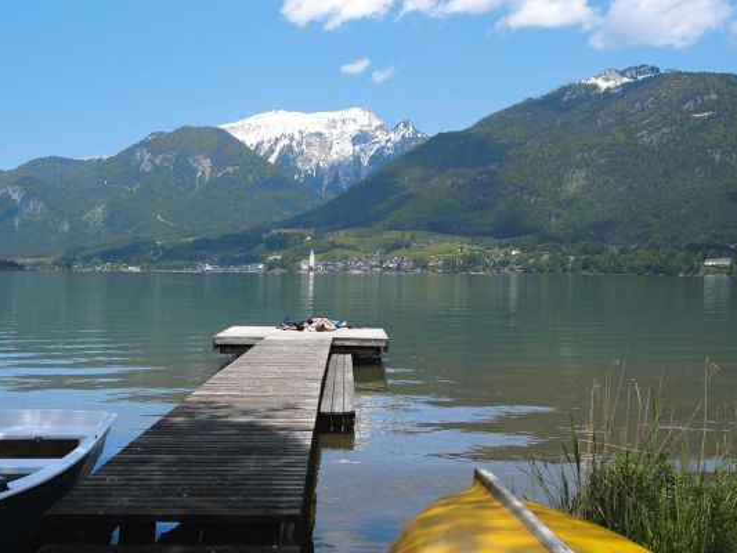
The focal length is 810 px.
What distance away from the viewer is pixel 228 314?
60514mm

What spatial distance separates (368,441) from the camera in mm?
17953

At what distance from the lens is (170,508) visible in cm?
884

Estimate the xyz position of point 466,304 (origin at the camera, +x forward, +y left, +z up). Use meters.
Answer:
(75.65, -9.16, -2.65)

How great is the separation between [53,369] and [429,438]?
17.9 metres

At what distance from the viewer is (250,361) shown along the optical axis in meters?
24.0

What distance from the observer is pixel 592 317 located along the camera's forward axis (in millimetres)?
60117

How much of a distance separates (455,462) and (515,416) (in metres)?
5.49

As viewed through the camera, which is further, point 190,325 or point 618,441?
point 190,325

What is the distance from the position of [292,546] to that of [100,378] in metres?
21.6

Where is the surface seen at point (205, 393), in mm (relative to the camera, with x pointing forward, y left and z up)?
(17499, 3514, -2518)

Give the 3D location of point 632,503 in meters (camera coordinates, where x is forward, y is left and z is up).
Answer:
(9.56, -3.12, -2.68)

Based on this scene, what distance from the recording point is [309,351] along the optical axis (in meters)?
27.0

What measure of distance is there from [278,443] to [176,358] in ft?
73.3

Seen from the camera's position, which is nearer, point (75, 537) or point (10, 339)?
point (75, 537)

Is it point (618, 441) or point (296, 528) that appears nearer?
point (296, 528)

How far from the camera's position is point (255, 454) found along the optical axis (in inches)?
458

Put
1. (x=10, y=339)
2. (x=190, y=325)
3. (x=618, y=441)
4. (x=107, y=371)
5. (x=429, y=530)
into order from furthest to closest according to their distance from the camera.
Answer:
1. (x=190, y=325)
2. (x=10, y=339)
3. (x=107, y=371)
4. (x=618, y=441)
5. (x=429, y=530)

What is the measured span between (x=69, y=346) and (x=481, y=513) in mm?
35185

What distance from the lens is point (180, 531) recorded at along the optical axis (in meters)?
10.5

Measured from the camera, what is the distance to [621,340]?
42318 mm

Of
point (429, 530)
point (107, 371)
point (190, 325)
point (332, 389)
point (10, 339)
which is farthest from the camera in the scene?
point (190, 325)

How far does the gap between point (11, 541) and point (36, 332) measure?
129 ft
